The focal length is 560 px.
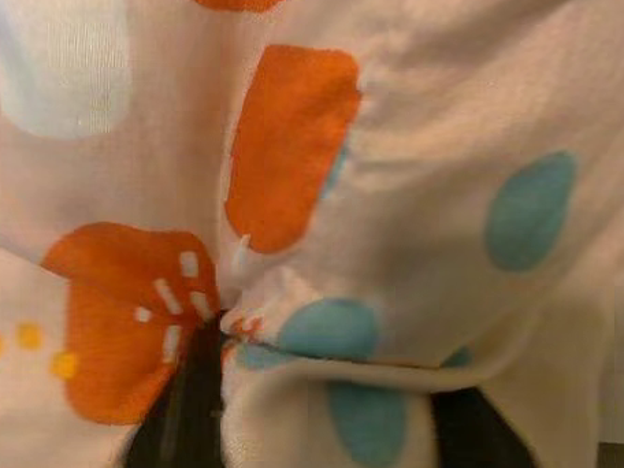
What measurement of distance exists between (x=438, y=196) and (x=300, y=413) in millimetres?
30

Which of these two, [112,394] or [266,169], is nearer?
[266,169]

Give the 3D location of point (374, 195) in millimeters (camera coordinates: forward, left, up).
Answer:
(64, -7, 4)

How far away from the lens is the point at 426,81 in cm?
6.3

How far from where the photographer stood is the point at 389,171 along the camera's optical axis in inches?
2.48

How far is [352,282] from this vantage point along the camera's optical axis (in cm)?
6.7

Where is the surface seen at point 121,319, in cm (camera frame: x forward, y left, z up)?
(9.6, 3.4, -1.5)

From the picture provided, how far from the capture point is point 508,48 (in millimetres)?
62

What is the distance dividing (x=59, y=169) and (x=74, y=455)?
0.167 feet

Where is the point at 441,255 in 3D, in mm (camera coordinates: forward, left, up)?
(66, -15, -3)

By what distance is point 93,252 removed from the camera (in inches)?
3.63

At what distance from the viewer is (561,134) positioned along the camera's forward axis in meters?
0.063

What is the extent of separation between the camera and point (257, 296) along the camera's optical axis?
0.240ft

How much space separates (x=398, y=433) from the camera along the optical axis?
0.224ft

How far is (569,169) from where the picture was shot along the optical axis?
6.5cm

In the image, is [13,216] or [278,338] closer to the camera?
[278,338]

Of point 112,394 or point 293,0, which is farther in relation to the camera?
point 112,394

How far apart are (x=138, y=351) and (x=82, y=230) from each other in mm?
23

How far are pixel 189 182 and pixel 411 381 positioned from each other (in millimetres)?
45
